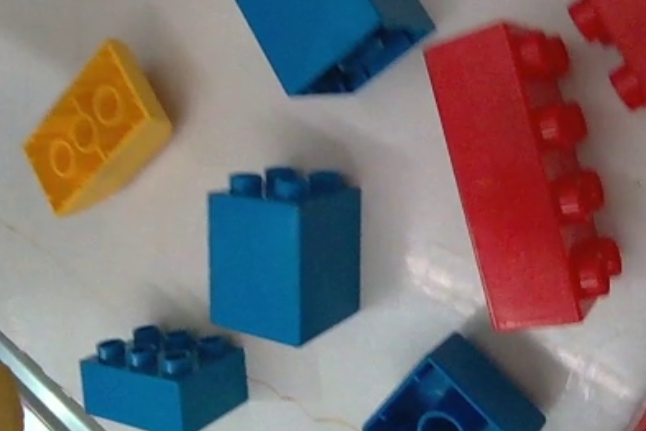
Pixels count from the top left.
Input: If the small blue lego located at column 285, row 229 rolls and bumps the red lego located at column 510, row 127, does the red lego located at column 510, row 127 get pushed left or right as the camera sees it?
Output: right
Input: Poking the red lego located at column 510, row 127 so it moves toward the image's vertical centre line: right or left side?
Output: right
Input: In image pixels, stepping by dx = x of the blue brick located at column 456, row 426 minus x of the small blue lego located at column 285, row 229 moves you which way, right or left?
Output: right
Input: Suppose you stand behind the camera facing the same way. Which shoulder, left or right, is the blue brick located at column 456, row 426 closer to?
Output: right
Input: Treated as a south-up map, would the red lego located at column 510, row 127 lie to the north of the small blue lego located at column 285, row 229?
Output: no
